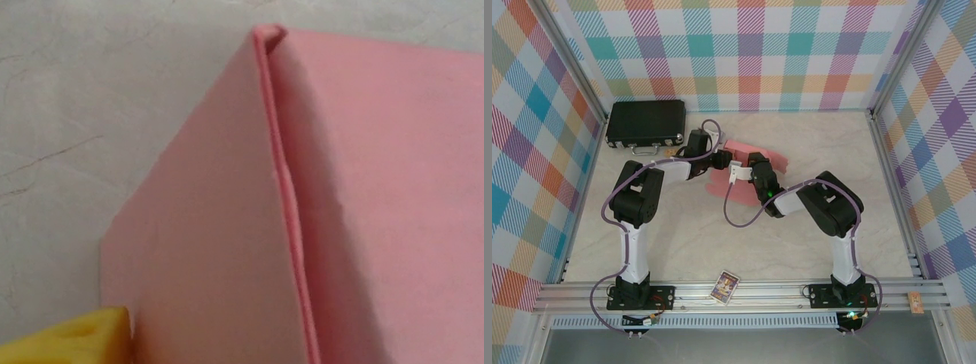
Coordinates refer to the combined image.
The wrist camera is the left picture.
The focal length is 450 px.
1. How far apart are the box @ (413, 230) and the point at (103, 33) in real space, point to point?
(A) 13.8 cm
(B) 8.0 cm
(A)
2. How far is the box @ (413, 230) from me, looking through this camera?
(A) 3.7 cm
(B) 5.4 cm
(B)
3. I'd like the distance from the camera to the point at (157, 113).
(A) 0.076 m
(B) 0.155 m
(B)
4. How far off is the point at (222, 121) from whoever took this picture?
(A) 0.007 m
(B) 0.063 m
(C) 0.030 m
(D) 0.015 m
(B)
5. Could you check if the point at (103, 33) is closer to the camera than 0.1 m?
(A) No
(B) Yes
(A)
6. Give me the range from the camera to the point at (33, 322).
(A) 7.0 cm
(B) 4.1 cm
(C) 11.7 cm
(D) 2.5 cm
(C)
